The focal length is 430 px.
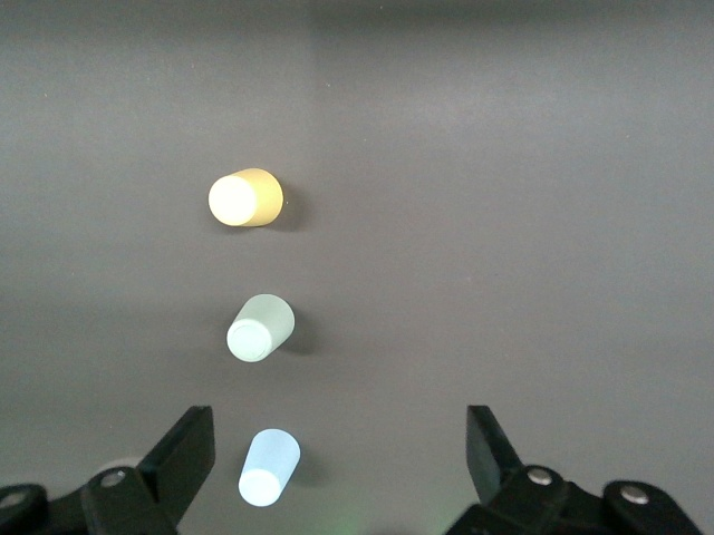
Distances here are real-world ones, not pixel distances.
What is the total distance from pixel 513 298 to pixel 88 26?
644mm

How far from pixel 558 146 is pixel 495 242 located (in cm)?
13.9

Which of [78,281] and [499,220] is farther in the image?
[78,281]

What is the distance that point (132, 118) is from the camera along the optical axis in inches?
21.86

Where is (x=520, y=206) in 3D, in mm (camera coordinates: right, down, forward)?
(205, -80, 550)

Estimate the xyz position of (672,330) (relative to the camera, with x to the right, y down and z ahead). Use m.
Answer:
(0.419, 0.082, 0.573)

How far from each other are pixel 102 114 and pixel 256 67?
0.701 ft

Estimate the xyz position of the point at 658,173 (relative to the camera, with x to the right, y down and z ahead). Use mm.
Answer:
(372, -119, 532)

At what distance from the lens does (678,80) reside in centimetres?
50.8

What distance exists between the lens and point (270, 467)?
22.31 inches

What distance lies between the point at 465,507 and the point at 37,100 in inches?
32.60

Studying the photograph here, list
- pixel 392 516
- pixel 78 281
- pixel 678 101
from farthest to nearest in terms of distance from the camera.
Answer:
pixel 392 516 → pixel 78 281 → pixel 678 101

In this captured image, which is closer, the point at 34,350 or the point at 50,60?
the point at 50,60

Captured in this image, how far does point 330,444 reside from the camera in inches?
25.21

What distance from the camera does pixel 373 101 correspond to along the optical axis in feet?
1.750

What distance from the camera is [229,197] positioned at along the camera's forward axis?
482mm

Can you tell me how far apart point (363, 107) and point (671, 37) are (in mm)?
366

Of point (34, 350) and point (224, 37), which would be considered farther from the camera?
point (34, 350)

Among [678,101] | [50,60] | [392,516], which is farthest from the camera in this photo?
[392,516]

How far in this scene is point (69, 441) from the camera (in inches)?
26.23

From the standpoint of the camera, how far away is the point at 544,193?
0.545m

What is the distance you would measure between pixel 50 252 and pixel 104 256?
79 mm

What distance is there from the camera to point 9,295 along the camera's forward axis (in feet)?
2.034
